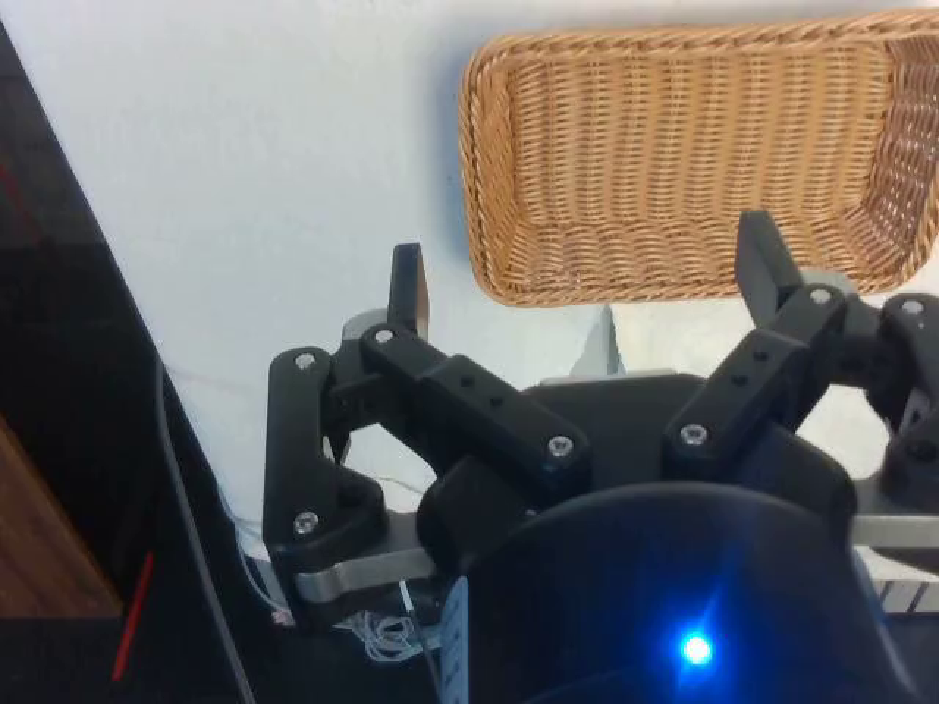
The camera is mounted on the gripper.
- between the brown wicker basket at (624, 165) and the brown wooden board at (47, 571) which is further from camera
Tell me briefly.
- The brown wooden board is the farther one.
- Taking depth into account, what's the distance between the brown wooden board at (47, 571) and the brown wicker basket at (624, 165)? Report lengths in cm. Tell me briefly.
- Roughly 85.3 cm in a straight line.
